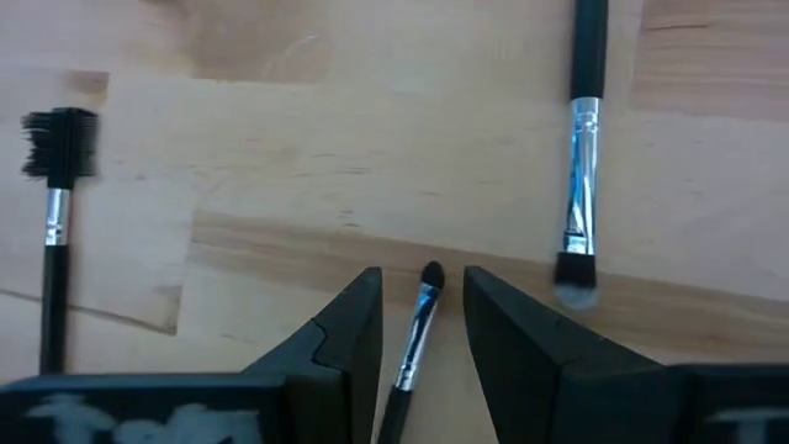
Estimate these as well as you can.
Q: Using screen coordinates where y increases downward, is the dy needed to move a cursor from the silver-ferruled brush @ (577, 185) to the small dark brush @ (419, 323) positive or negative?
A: positive
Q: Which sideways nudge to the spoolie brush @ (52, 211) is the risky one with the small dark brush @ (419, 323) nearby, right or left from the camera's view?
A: right
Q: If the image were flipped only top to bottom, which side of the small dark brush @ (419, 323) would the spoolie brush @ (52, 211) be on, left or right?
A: left
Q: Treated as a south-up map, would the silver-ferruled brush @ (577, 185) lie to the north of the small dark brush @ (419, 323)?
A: no
